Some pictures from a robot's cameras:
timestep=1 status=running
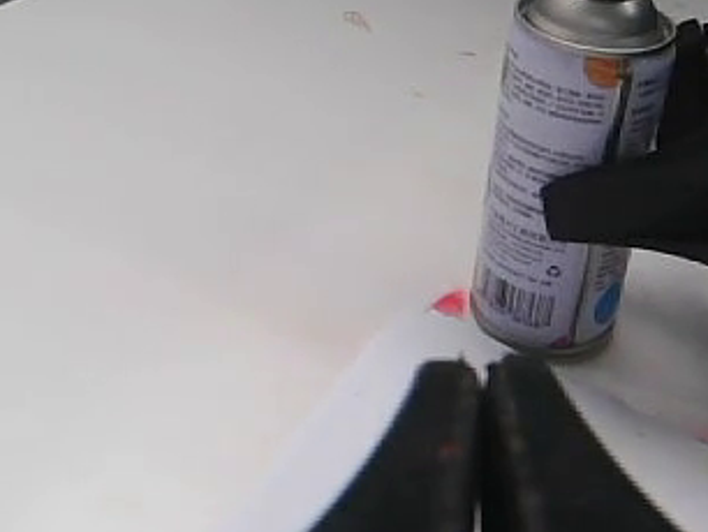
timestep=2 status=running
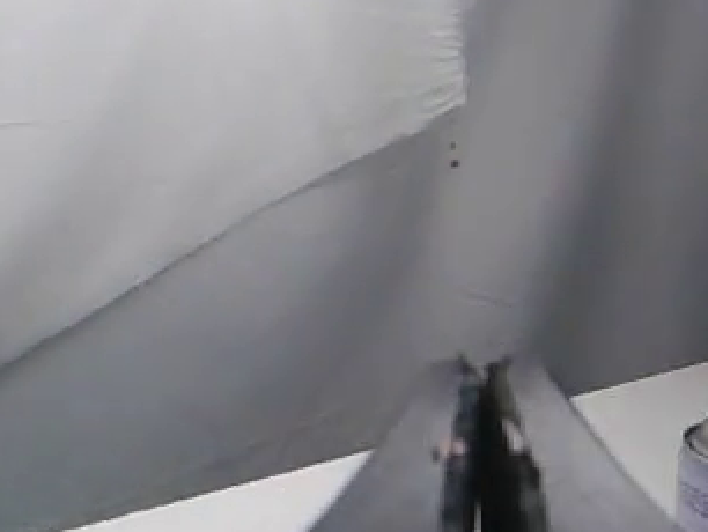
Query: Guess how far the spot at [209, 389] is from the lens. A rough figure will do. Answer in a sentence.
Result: The camera sees the spot at [209, 389] at a depth of 112 cm.
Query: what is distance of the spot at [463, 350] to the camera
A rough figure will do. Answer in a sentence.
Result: From the lens, the spot at [463, 350] is about 127 cm away.
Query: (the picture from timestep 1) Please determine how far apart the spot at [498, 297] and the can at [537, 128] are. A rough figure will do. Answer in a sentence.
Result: The distance separating the spot at [498, 297] and the can at [537, 128] is roughly 8 cm.
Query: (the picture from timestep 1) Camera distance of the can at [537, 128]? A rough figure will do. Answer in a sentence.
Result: From the look of it, the can at [537, 128] is 39 cm from the camera.
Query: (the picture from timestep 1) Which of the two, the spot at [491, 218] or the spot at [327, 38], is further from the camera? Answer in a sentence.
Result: Comparing the spot at [491, 218] with the spot at [327, 38], the object at greater depth is the spot at [327, 38].
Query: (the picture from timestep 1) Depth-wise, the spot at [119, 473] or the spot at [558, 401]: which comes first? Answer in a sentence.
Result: Between the spot at [119, 473] and the spot at [558, 401], the lens is nearest to the spot at [558, 401].
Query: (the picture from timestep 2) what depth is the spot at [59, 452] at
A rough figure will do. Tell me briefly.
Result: The spot at [59, 452] is at a depth of 106 cm.
